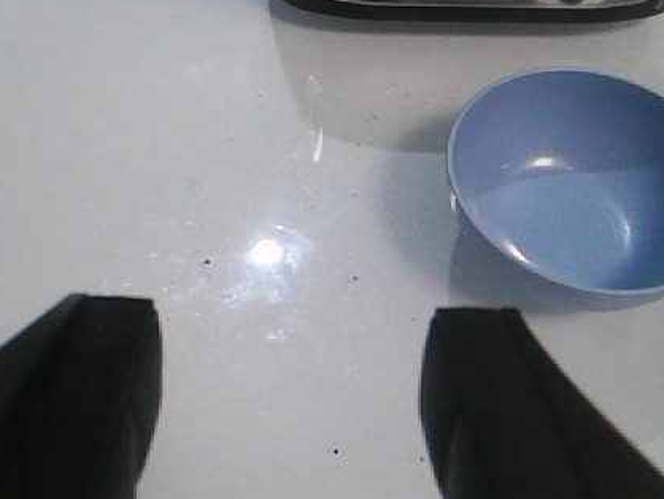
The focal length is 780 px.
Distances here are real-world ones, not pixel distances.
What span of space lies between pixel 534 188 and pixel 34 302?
272 mm

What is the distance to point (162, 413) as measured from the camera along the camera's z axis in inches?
14.42

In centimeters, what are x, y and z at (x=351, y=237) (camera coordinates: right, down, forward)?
(1.1, -0.6, 41.9)

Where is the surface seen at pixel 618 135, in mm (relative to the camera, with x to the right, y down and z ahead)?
(154, -62, 424)

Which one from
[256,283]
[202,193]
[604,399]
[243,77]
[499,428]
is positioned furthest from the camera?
[243,77]

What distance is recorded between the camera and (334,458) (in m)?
0.36

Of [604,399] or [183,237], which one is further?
[183,237]

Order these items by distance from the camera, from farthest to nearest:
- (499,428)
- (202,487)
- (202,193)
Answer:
(202,193)
(202,487)
(499,428)

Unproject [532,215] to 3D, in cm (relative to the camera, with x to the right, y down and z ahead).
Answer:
(10.9, -1.9, 42.8)

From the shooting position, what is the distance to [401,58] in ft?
1.61

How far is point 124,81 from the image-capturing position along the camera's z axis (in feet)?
1.56

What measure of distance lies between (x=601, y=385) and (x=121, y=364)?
1.066 feet

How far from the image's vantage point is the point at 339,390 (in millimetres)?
375

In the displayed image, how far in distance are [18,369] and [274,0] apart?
46.3 centimetres

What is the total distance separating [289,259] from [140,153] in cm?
11.3

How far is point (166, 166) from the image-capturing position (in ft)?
1.45

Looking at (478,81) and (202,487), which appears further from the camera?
(478,81)

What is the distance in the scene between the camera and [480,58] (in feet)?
1.62

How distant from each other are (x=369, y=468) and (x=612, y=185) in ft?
0.66

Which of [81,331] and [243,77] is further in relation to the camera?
[243,77]

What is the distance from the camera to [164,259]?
0.41m

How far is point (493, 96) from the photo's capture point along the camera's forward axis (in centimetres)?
40.5

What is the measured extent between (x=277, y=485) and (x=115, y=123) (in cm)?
23.1
